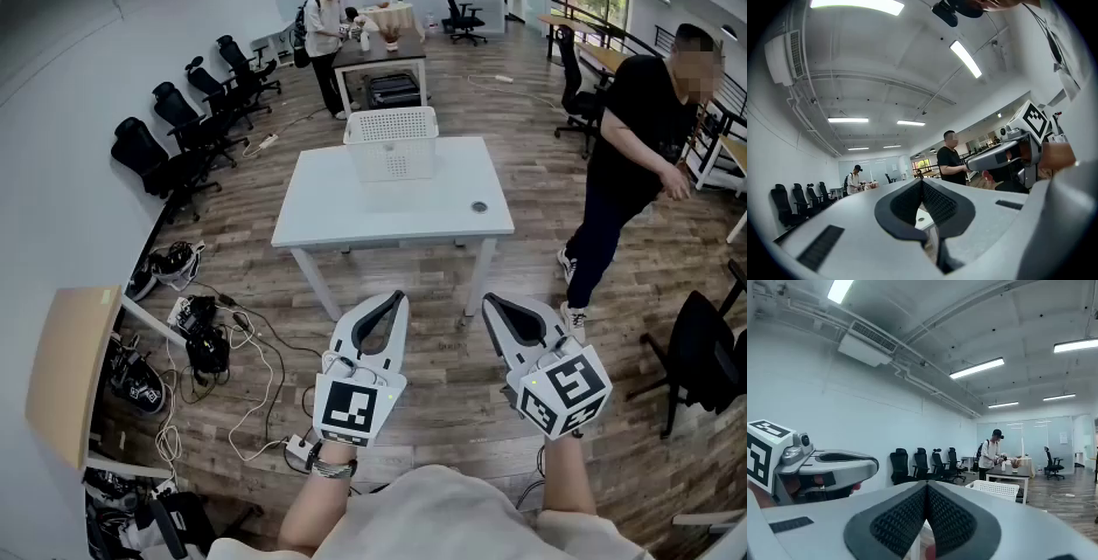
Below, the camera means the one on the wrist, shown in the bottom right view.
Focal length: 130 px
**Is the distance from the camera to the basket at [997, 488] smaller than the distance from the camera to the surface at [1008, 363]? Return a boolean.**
True

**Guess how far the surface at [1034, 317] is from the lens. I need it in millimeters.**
About 1555 mm.

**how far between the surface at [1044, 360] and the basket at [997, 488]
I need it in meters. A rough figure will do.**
About 4.11 m.

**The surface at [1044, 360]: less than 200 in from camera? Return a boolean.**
True

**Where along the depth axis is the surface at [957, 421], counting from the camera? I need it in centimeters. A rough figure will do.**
About 515 cm.

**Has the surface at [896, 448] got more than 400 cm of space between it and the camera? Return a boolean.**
False

